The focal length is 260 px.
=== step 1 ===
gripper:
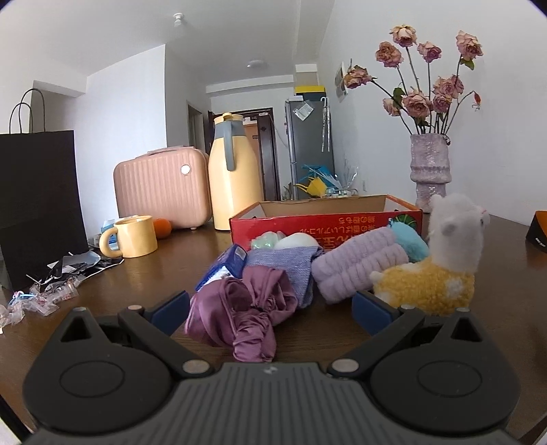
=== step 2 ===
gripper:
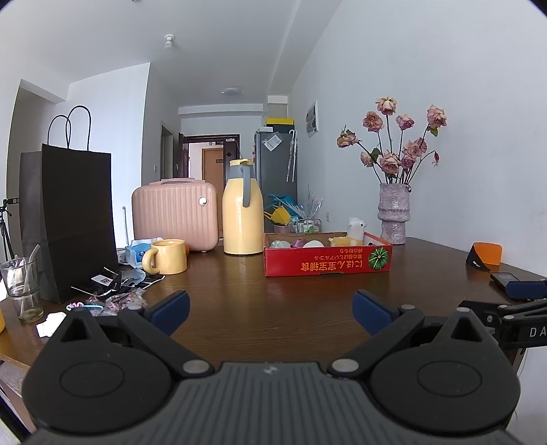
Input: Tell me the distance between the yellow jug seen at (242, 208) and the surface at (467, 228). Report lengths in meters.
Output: around 0.827 m
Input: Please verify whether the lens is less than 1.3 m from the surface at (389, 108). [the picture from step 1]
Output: yes
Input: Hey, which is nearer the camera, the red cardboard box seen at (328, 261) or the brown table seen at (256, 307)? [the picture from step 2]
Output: the brown table
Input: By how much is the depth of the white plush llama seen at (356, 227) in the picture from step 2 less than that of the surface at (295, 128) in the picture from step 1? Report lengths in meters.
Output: 2.358 m
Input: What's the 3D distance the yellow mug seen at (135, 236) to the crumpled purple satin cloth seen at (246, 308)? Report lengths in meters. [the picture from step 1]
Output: around 0.410 m
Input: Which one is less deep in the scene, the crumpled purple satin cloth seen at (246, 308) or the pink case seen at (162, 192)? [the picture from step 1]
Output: the crumpled purple satin cloth
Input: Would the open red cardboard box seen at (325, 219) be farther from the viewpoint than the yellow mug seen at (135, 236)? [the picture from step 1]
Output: no
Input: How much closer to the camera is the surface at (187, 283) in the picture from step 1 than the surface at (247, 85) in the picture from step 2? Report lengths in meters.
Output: 3.250 m
